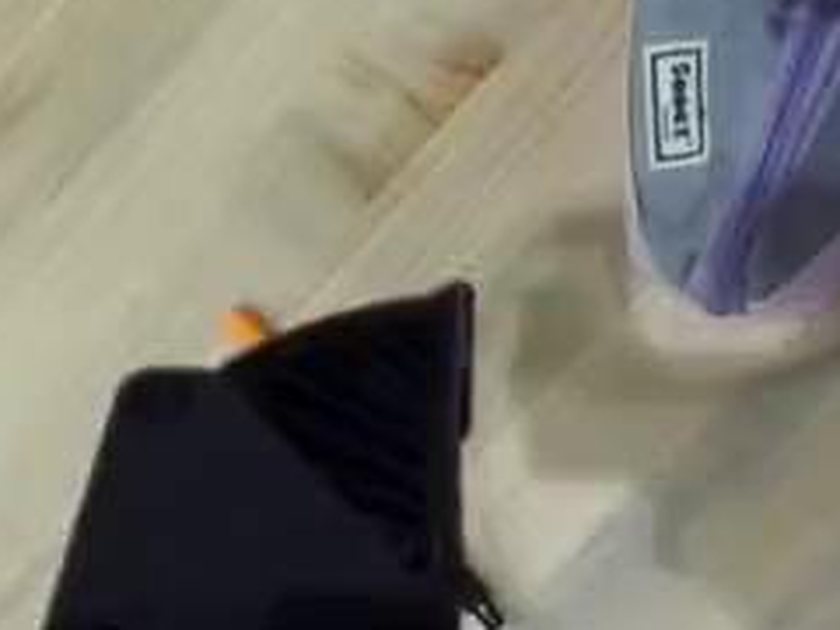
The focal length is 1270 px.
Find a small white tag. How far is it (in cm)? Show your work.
Position in the image: (673, 57)
Opposite edges: (675, 43), (680, 165)
Apparent size = √((680 - 675)² + (165 - 43)²) = 122 px
Physical size ≈ 3.7 cm
Depth = focal length × physical size / apparent size = 1270 × 3.7 / 122 = 38.5 cm
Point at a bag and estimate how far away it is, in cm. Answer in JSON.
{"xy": [806, 8], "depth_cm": 34.7}
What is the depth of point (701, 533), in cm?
43.0
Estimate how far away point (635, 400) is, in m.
0.437
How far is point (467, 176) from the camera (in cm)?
45.3
